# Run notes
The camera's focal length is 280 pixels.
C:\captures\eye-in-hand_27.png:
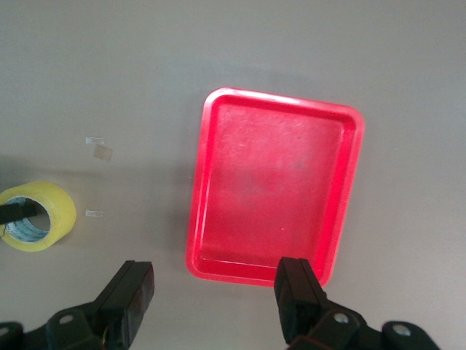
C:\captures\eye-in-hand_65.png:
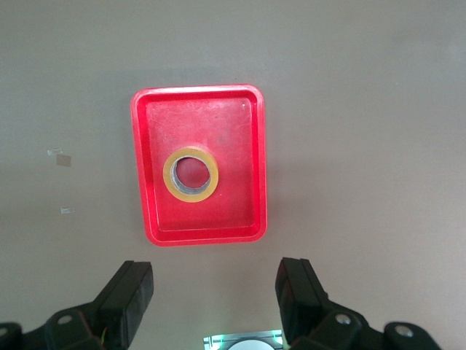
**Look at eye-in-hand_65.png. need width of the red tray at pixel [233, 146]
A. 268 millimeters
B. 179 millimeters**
A. 268 millimeters

